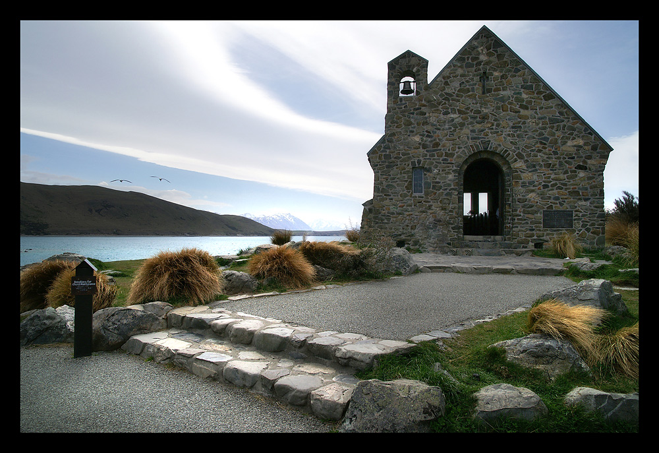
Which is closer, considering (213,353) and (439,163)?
(213,353)

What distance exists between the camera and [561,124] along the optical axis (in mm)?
13492

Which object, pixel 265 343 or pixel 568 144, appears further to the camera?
pixel 568 144

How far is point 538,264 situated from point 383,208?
596 cm

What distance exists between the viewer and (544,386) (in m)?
2.95

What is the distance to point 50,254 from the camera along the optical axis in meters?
8.49

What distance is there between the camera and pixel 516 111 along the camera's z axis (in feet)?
45.0

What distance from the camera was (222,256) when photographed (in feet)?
39.5

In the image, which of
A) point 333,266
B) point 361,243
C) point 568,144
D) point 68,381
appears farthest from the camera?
point 568,144

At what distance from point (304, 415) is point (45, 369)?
3.14 meters

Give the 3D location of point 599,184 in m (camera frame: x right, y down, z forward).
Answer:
(9.76, -1.53, 13.25)

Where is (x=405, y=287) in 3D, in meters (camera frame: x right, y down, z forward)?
(1.56, 1.24, 7.50)

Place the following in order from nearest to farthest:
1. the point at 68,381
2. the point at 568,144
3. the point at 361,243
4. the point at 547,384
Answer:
1. the point at 547,384
2. the point at 68,381
3. the point at 361,243
4. the point at 568,144

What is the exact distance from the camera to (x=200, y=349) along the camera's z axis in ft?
14.2

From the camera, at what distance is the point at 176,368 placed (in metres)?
4.19

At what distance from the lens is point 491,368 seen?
10.7 feet

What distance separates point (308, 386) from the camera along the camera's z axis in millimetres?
3199

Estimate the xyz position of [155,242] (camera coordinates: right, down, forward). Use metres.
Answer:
(-3.83, 0.36, 8.05)

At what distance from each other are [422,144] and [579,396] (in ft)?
41.3

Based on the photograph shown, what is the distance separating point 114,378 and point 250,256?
8.19m

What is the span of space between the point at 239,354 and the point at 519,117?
44.9 feet

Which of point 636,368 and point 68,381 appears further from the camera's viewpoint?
point 68,381

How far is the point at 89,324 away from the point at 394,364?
3792 mm
